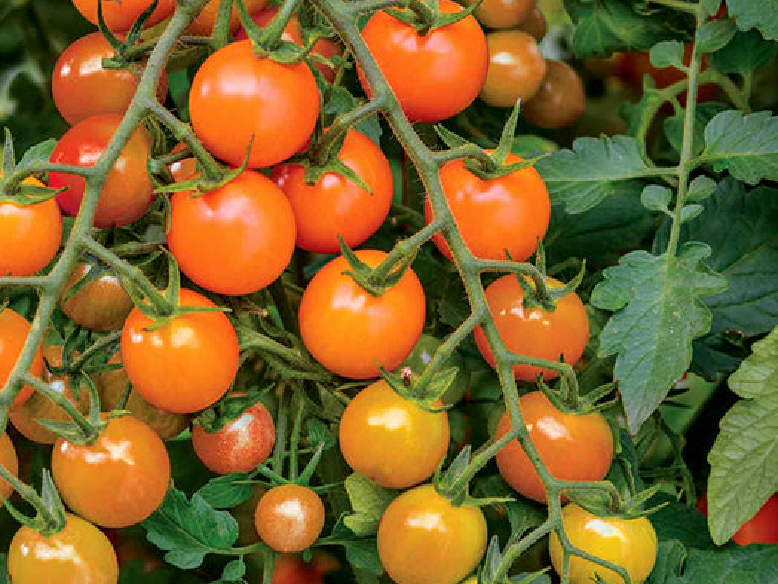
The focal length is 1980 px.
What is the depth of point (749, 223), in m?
0.550
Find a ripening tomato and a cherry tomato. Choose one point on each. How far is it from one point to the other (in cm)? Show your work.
Ripening tomato: at (253, 106), depth ≈ 43.8 cm
Cherry tomato: at (360, 318), depth ≈ 45.7 cm
Difference in the image plane ≈ 5.4 cm
Depth difference = 45.7 − 43.8 = 1.9 cm
Straight-line distance = √(difference in the image plane² + depth difference²) = √(5.4² + 1.9²) = 5.7 cm
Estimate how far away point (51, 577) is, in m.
0.452
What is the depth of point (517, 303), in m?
0.478
